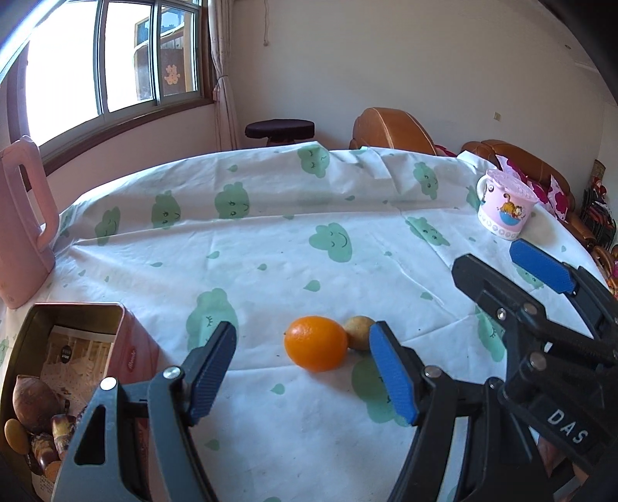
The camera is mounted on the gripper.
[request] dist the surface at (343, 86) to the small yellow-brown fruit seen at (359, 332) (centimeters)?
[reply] ~238.9 centimetres
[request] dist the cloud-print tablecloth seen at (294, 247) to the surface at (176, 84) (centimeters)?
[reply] ~204.6 centimetres
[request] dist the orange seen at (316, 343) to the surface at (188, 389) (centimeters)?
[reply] ~8.2 centimetres
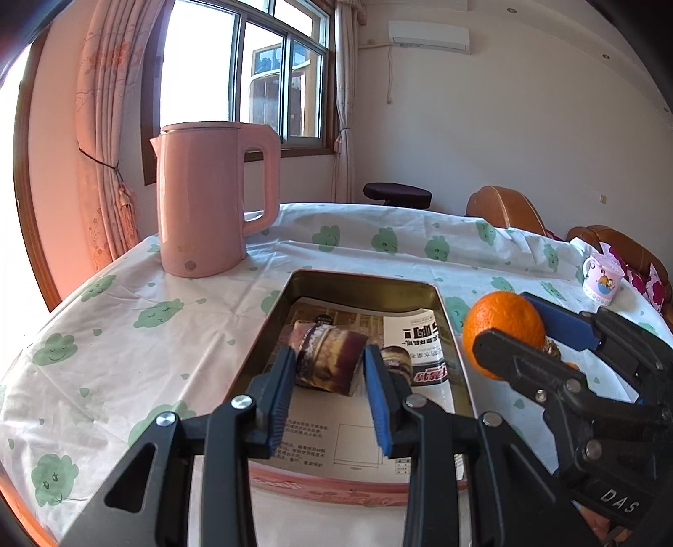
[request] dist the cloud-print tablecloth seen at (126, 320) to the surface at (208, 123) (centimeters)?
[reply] ~25.9 centimetres
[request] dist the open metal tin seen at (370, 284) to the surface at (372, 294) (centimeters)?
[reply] ~1.3 centimetres
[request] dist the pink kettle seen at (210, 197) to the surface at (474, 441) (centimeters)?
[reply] ~35.4 centimetres
